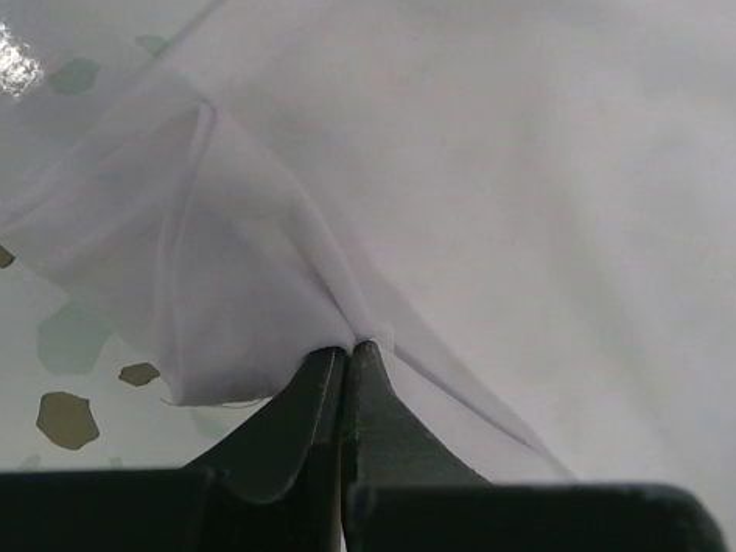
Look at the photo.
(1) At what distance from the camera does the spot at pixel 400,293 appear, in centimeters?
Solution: The depth of the spot at pixel 400,293 is 18.8 centimeters.
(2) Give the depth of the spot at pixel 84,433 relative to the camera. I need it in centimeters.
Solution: From the viewpoint of this photo, the spot at pixel 84,433 is 18.2 centimeters away.
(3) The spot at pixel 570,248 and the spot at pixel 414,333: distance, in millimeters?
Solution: A string stretched from the spot at pixel 570,248 to the spot at pixel 414,333 would measure 58 millimeters.
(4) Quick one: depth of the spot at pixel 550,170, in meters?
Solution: Along the camera's viewing axis, the spot at pixel 550,170 is 0.183 meters out.
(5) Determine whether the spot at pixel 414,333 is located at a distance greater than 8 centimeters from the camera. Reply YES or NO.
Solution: YES.
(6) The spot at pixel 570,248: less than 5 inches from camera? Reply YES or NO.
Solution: NO.
